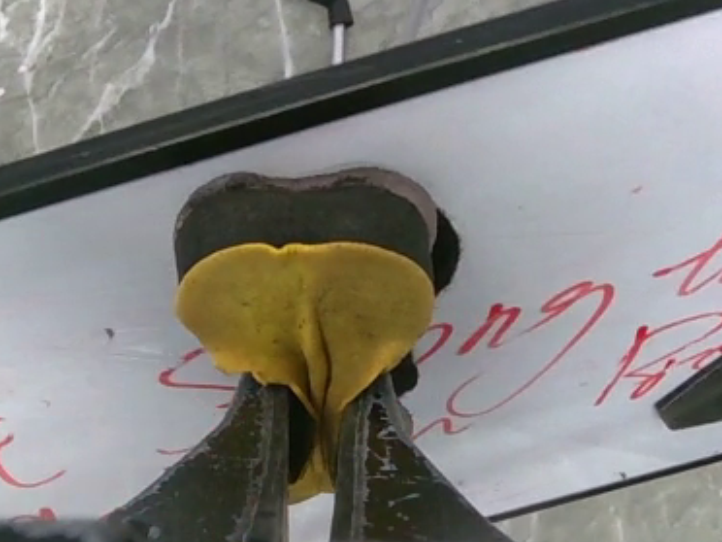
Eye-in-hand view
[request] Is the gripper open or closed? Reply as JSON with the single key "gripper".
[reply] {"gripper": "closed"}
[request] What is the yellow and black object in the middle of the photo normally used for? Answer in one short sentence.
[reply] It is normally used for wiping away marker writing.
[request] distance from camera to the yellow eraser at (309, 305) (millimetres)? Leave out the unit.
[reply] 120
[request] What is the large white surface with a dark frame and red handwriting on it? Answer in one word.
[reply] Whiteboard
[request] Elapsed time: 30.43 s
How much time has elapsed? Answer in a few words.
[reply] 30.43 seconds
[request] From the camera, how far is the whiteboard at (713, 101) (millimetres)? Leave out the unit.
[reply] 128
